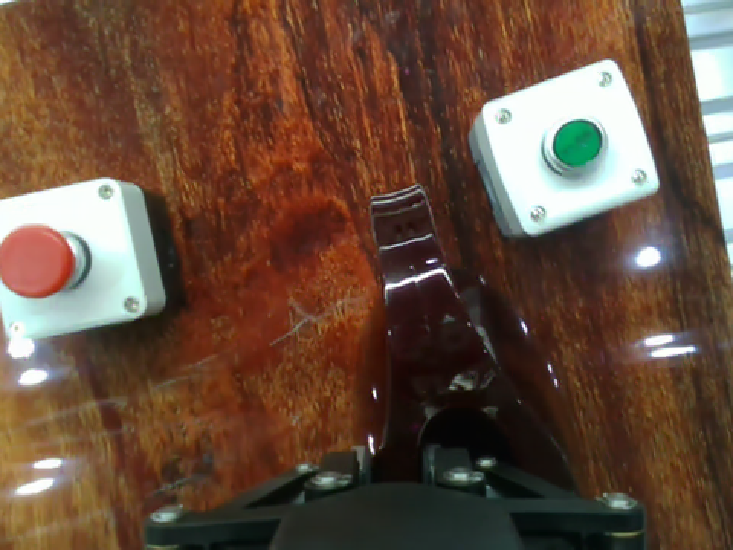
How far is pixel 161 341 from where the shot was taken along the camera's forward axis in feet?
1.374

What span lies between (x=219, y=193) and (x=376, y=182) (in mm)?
93

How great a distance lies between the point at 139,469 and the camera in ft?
1.382

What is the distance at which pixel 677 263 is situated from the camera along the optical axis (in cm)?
40.5

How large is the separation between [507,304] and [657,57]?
172 mm

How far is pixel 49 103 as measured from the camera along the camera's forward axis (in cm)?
41.7

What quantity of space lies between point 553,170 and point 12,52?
1.048ft

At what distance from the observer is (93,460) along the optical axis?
42.2 cm

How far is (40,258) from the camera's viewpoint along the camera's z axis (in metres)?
0.322

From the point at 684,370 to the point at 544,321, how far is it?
0.090 meters

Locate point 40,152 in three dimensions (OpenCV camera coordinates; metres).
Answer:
(-0.191, -0.072, 0.418)

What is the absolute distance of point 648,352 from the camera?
0.407 meters

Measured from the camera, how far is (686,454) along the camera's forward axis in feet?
1.338

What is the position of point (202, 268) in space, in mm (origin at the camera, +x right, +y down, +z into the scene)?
(-97, -4, 417)

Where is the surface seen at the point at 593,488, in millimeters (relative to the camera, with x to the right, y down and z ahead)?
(136, 128, 410)

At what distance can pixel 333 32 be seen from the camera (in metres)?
0.410

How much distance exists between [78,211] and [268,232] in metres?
0.106

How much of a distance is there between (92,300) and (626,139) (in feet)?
0.896
